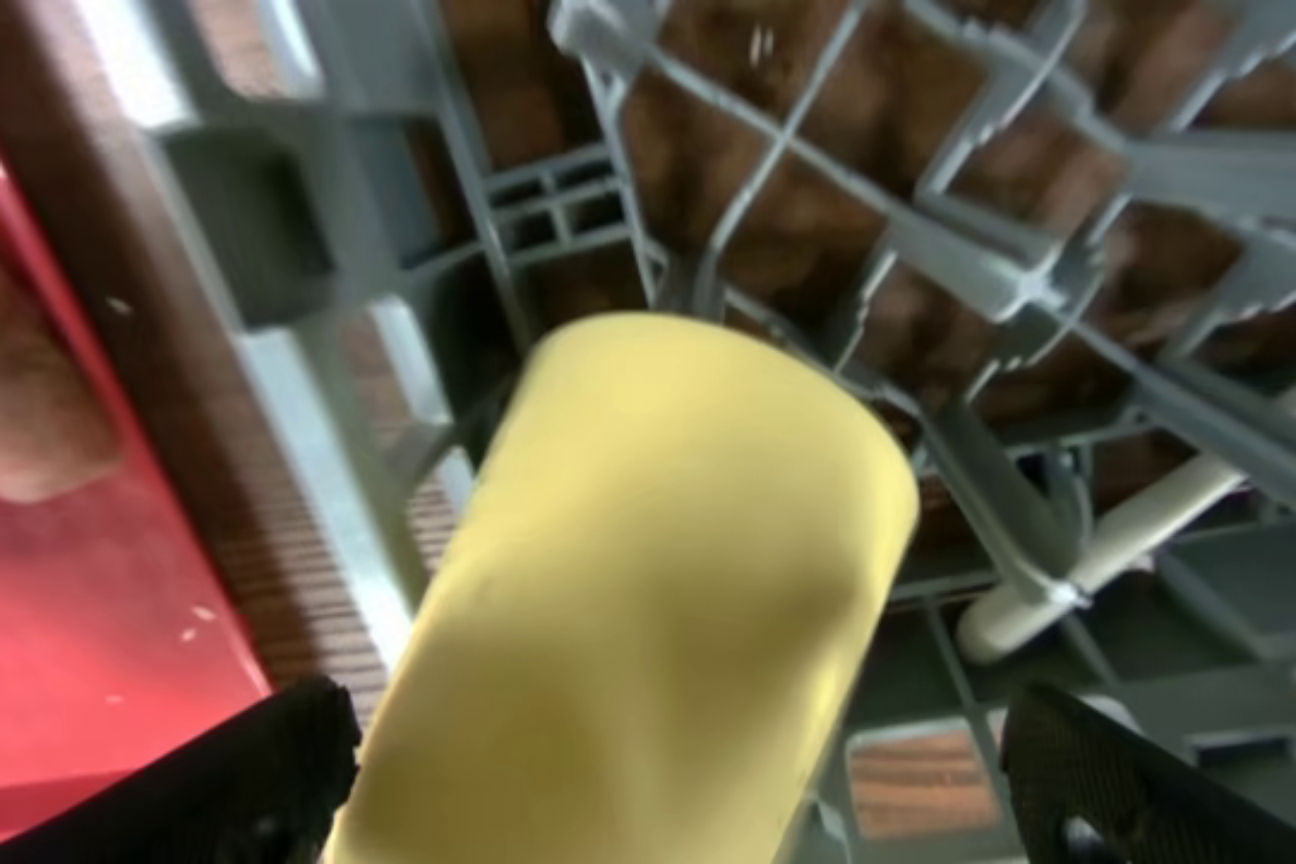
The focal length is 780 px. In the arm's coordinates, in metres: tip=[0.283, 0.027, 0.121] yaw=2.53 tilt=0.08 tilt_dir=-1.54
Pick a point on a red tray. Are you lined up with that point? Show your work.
Red tray: pixel (87, 663)
Going straight down, the gripper lands at: (672, 706)
Gap right in the picture ≈ -0.211 m
Gap up in the picture ≈ -0.108 m (as if seen from straight overhead; perspective puts the point's pixel above the landing spot)
Picture right, in the arm's axes = (cos(yaw), sin(yaw)) = (cos(2.53), sin(2.53)) = (-0.819, 0.574)
Picture up, in the arm's axes = (-sin(yaw), cos(yaw)) = (-0.574, -0.819)
Move = gap right · picture right + gap up · picture up = -0.211 · (-0.819, 0.574) + (-0.108) · (-0.574, -0.819) = (0.235, -0.033) m
New position = tip + move = (0.283, 0.027) + (0.235, -0.033) = (0.518, -0.006) m
Length of the move = √(0.235² + (-0.033)²) = 0.237 m
Lined up (within 0.02 m)? 0.237 ≥ 0.02, so no
